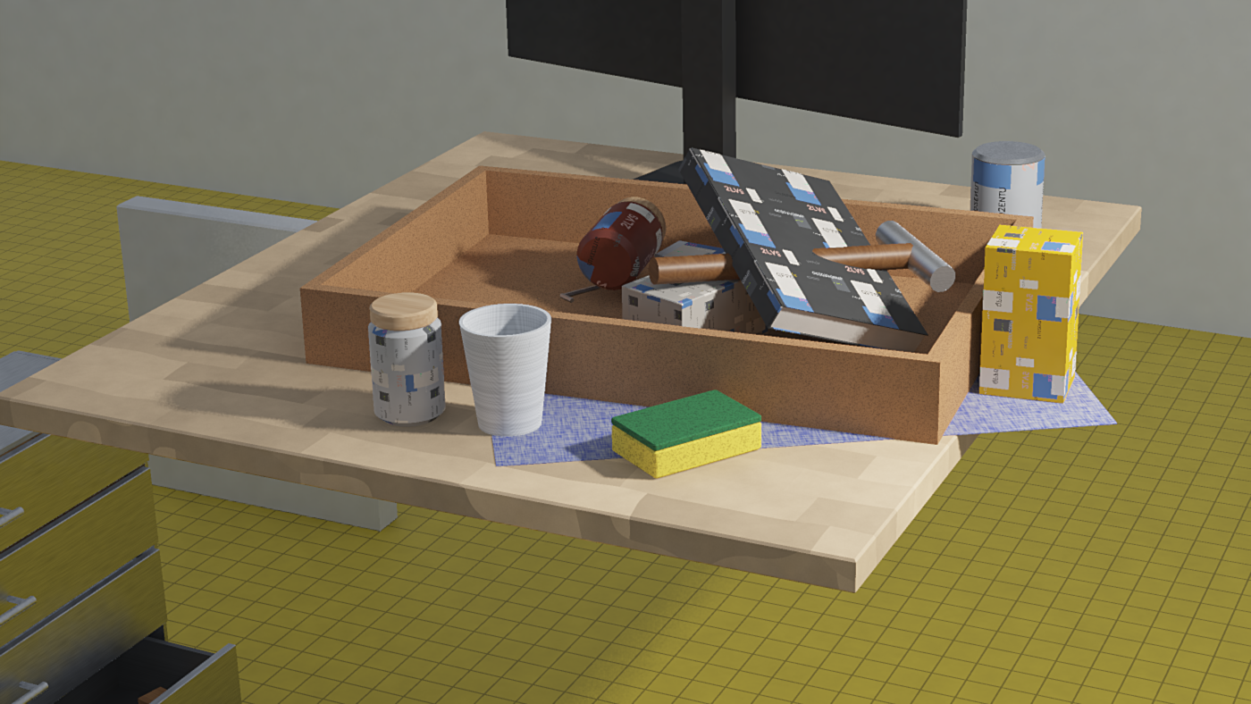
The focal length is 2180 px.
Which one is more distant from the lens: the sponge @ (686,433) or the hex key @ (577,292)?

It's the hex key.

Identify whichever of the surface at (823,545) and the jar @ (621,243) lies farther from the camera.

It's the jar @ (621,243).

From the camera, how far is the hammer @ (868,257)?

Maybe 2.05 metres.

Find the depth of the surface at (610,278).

That's 2.14 metres.

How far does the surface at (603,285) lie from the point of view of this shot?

Roughly 2.15 metres.

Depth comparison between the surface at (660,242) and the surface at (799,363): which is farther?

The surface at (660,242) sits farther back.

